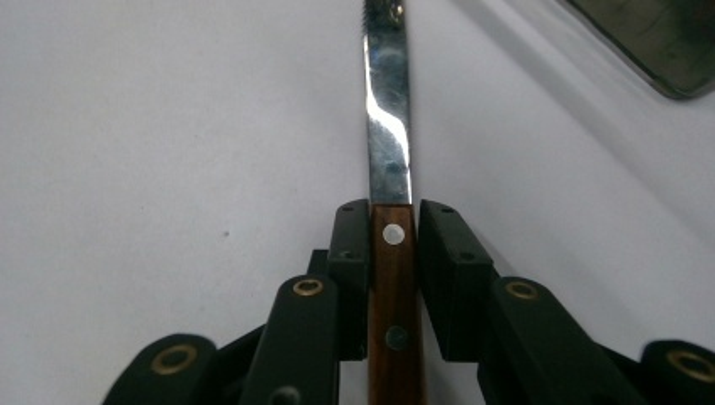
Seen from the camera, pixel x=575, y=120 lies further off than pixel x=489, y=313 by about 5.2cm.
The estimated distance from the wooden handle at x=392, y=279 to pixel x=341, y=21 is 9.3cm.
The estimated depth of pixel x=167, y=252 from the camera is 11.0cm.
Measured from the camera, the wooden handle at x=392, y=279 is 8.9cm away.
